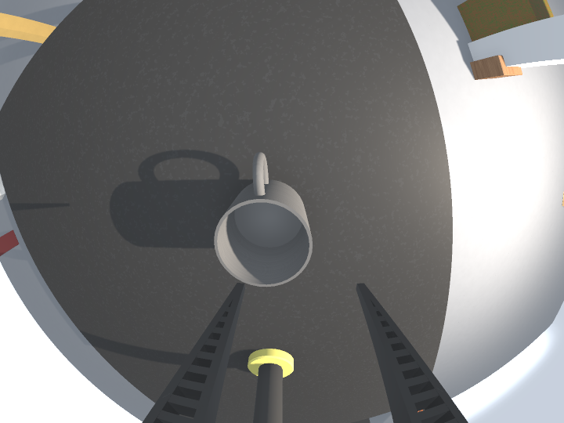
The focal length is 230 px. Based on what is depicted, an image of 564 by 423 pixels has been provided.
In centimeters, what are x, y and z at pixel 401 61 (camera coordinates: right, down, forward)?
(15.0, -18.9, 21.8)

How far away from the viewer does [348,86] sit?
234 millimetres

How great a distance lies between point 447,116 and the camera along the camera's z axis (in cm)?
96.4

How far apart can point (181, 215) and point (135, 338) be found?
35.8 centimetres

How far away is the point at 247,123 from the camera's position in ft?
0.824

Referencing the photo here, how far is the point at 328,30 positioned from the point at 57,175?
48.7 cm

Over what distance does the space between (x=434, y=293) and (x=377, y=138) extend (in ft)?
0.970

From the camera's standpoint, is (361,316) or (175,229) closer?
(175,229)

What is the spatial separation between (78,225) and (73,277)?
0.158 m

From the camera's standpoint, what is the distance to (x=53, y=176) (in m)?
0.270

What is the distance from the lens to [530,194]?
1.082m

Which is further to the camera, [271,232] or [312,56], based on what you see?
[271,232]

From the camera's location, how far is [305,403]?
46.4 cm

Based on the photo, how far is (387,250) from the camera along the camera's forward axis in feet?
0.994

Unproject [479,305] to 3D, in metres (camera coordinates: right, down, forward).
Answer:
(1.827, 0.872, 1.435)

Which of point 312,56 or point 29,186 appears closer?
point 312,56

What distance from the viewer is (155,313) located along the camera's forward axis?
0.356m
